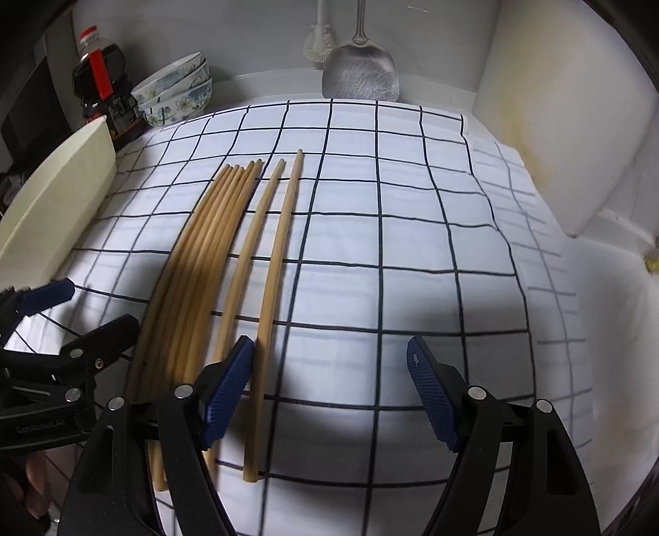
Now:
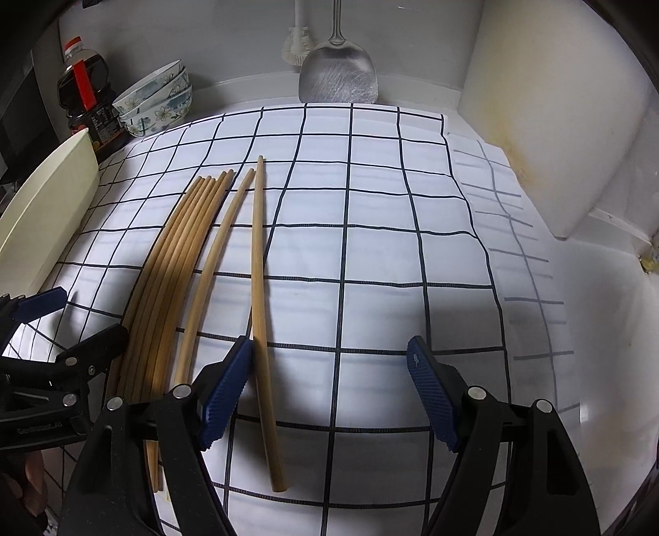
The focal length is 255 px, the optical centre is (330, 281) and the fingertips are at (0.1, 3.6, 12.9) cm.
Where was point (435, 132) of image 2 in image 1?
[455, 131]
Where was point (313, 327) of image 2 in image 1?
[354, 309]
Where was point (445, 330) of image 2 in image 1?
[476, 312]
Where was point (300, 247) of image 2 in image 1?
[338, 234]
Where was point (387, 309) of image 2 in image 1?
[423, 293]
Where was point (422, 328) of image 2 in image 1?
[456, 312]
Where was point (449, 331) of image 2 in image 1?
[480, 314]
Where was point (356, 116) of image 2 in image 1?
[381, 113]
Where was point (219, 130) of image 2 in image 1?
[245, 121]
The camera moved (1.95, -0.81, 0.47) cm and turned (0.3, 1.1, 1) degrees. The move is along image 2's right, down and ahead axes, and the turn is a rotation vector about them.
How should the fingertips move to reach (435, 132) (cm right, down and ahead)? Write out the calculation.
Same point in image 1: (455, 131)
Lens distortion: too large to triangulate
Depth by eye ≈ 20.9 cm
Right of the camera ≈ 10.6 cm
Down from the camera ≈ -15.1 cm
Offset = (right, down, depth) - fingertips = (10.6, -15.1, 20.9) - (0.1, 3.6, 12.9) = (10.5, -18.7, 8.0) cm
Between the fingers? no
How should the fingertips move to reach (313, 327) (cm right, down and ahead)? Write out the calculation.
Same point in image 1: (354, 309)
Lens distortion: small
Without the rotation = (354, 309) rotated by (-0.3, -1.1, -1) degrees = (350, 310)
Disparity in x = 350 - 313 = 37 px
Pixels from centre = 350 - 330 = 20 px
Depth = (focal length * move right - pixels from centre * move ahead) / disparity = (255 * 1.95 - 20 * 0.47) / 37 = (497.25 - 9.4) / 37 = 487.85 / 37 = 13.2 cm
Right of the camera = (x - centre x) * depth / focal length = (313 - 330) * 13.2 / 255 = -0.9 cm
Down from the camera = (y - centre y) * depth / focal length = (327 - 281) * 13.2 / 255 = 2.4 cm
Offset = (right, down, depth) - fingertips = (-0.9, 2.4, 13.2) - (0.1, 3.6, 12.9) = (-1.0, -1.2, 0.3) cm
Between the fingers? maybe
